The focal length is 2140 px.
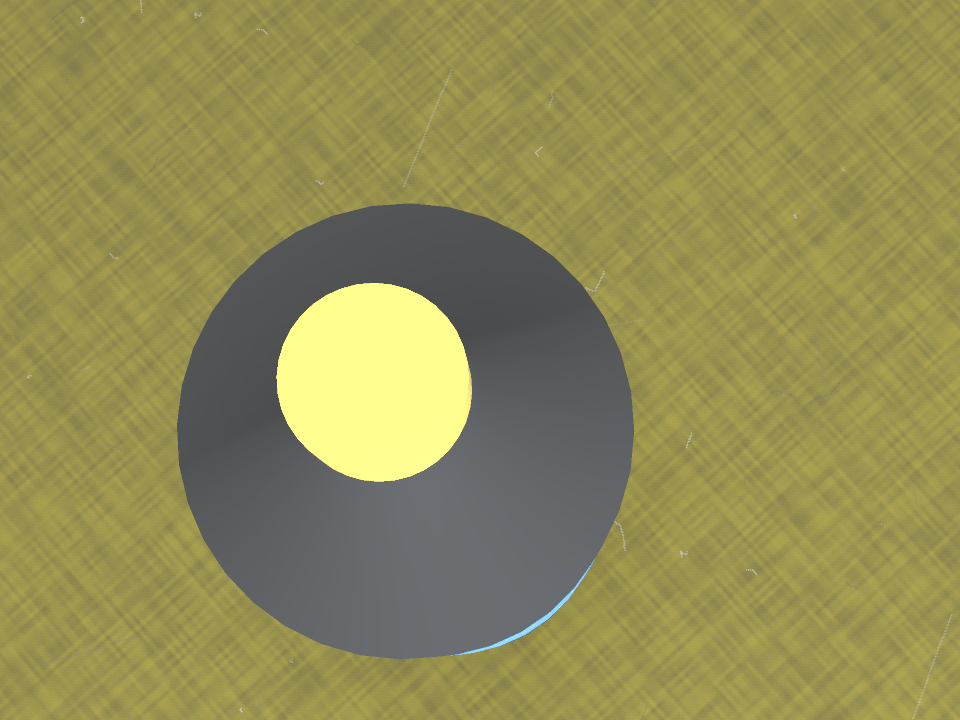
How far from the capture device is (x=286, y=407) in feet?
1.09

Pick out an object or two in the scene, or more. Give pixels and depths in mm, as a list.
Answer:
- bottle (406, 432): 333 mm

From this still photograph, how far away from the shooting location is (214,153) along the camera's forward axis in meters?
0.66

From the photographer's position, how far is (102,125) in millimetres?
661

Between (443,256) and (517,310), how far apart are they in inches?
0.68

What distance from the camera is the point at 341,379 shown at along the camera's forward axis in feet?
1.10

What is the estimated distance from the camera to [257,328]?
0.39 metres

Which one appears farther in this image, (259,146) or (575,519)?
(259,146)

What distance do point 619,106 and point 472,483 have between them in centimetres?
31.1

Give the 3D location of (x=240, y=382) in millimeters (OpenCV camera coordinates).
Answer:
(-43, 4, 384)

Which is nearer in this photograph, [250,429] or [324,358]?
[324,358]

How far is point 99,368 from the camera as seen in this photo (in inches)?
25.63

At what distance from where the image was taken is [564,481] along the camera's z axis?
388 millimetres

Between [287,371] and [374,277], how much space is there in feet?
0.15

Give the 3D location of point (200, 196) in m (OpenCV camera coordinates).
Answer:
(-0.086, -0.050, 0.657)

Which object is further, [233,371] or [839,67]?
[839,67]

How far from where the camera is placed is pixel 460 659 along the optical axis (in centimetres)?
63.6

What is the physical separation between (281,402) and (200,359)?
7.8 cm
